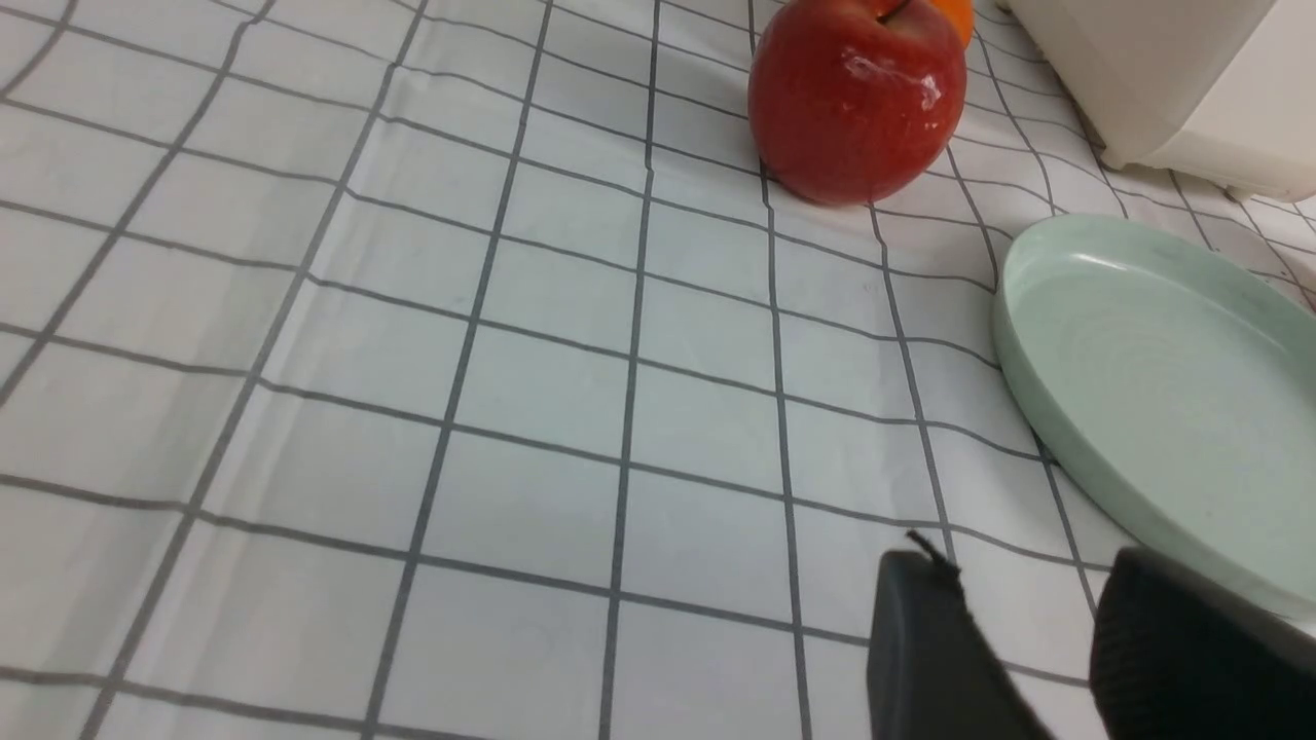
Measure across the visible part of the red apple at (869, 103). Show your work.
Real size ≈ 7.7 cm
Edge pixels: (747, 103), (963, 103)
Size in pixels = 963 - 747 = 216 px
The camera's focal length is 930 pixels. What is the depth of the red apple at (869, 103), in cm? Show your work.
Distance from the camera = focal length * real size / size in pixels = 930 * 7.7 / 216 = 33.2 cm
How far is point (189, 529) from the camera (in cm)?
19.4
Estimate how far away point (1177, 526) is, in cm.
28.0
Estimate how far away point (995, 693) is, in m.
0.085
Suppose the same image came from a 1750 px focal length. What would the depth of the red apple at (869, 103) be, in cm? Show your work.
Distance from the camera = focal length * real size / size in pixels = 1750 * 7.7 / 216 = 62.4 cm
